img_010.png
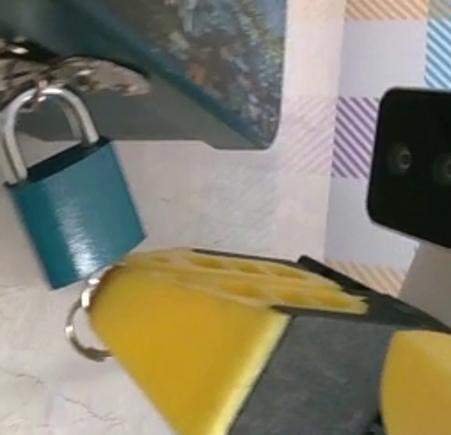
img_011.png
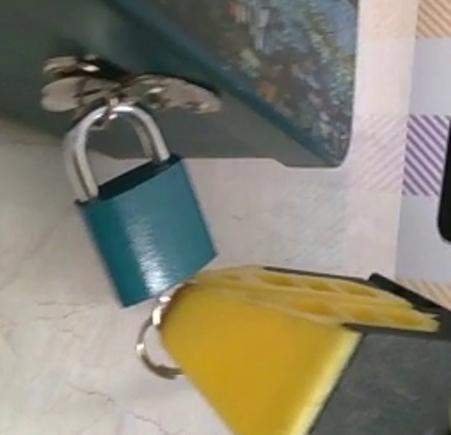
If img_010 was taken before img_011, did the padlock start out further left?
yes
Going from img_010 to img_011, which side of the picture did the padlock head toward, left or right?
right
